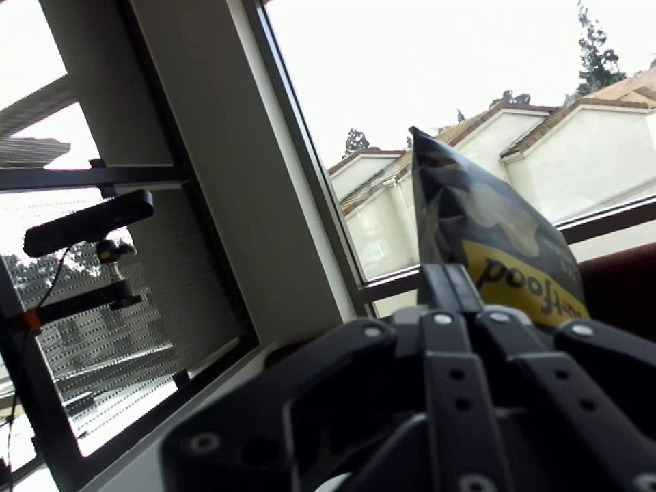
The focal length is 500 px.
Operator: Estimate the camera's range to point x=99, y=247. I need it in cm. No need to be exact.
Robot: 72 centimetres
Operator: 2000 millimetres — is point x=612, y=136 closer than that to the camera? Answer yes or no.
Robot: yes
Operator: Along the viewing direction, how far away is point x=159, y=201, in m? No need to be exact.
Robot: 1.28 metres
